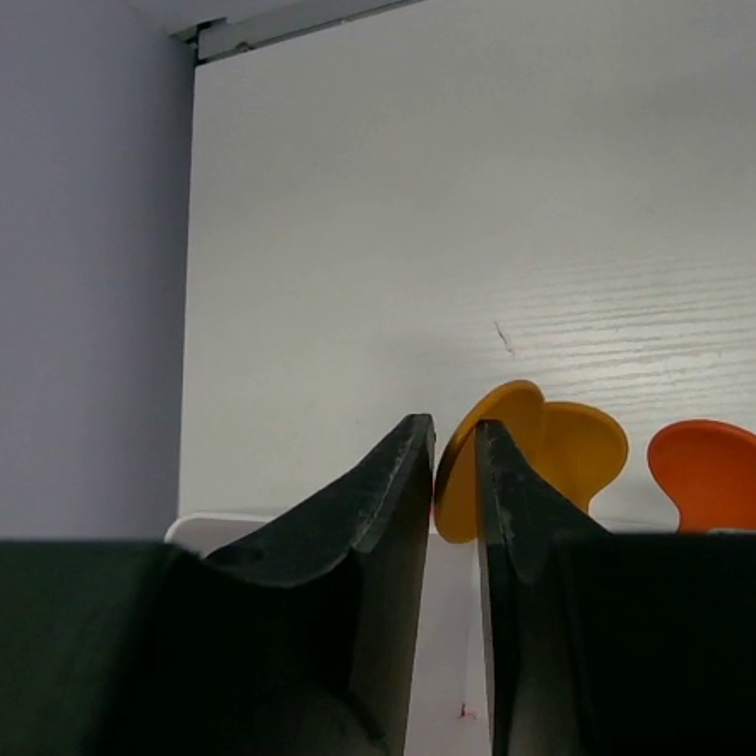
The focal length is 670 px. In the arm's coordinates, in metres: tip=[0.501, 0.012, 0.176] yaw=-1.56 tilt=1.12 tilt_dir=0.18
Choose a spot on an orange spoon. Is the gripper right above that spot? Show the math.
Orange spoon: at (726, 478)
Where the gripper would land: (582, 465)
Gap right in the image ≈ 0.058 m
Gap up in the image ≈ -0.009 m
Image right, in the arm's axes = (cos(yaw), sin(yaw)) = (cos(-1.56), sin(-1.56)) = (0.011, -1.000)
Image up, in the arm's axes = (-sin(yaw), cos(yaw)) = (1.000, 0.011)
Move = gap right × image right + gap up × image up = 0.058 × (0.011, -1.000) + (-0.009) × (1.000, 0.011) = (-0.008, -0.058) m
Target = tip + move = (0.501, 0.012) + (-0.008, -0.058) = (0.493, -0.046) m
Distance to move = √((-0.008)² + (-0.058)²) = 0.059 m
Lined up (within 0.02 m)? 0.059 ≥ 0.02, so no
